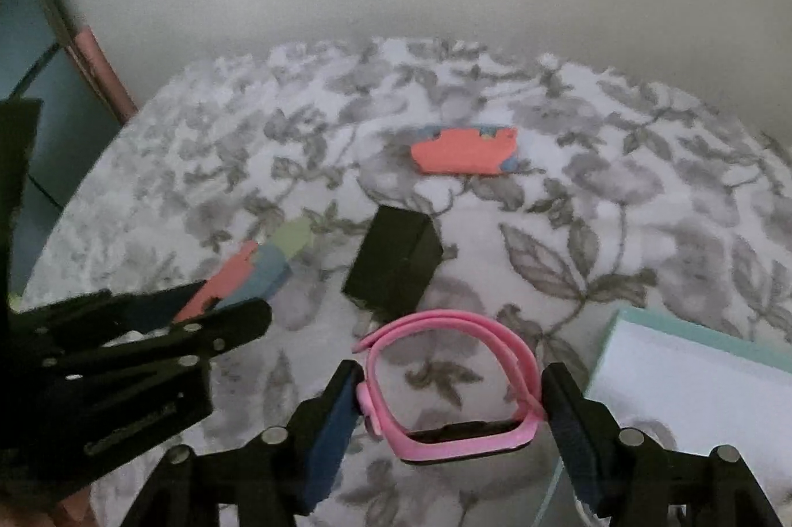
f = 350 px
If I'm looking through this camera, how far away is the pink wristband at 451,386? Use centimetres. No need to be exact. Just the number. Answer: 17
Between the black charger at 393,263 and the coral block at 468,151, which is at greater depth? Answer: coral block
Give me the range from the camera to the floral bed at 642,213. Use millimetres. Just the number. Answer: 201
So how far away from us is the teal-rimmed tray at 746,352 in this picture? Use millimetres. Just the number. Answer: 132
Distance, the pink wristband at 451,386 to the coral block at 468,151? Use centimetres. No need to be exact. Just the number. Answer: 15
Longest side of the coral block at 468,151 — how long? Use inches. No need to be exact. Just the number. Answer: 3
